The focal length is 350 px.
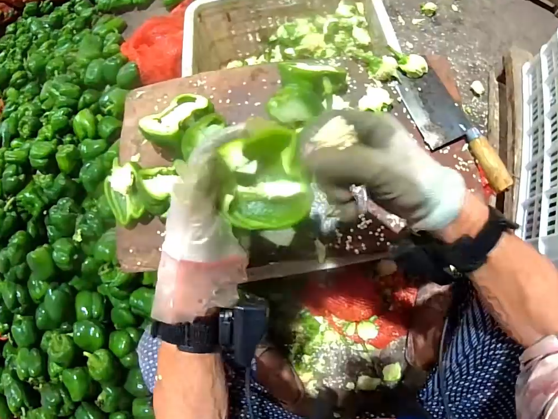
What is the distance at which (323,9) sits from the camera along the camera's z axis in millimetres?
600

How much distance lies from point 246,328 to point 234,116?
0.992 feet

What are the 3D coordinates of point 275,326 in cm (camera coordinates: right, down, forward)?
(-0.9, 23.5, 66.8)

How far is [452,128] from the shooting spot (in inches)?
17.05

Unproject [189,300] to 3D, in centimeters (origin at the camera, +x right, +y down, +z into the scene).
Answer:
(-7.5, 7.4, 27.3)

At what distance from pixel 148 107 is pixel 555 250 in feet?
2.24

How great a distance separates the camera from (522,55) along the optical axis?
62.9 cm

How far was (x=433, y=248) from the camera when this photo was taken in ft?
0.88

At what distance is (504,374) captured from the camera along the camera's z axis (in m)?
0.28

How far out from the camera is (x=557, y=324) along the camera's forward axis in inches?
8.18

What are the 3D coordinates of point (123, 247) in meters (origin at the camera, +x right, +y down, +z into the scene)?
(-0.227, 0.052, 0.462)

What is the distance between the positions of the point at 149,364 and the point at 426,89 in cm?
51.4

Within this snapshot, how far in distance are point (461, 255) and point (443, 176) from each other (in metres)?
0.07

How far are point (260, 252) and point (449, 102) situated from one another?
346 mm

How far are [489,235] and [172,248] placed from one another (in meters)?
0.25

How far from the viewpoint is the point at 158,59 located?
73.2cm

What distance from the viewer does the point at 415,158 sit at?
0.23 metres

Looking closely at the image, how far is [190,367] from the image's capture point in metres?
0.28
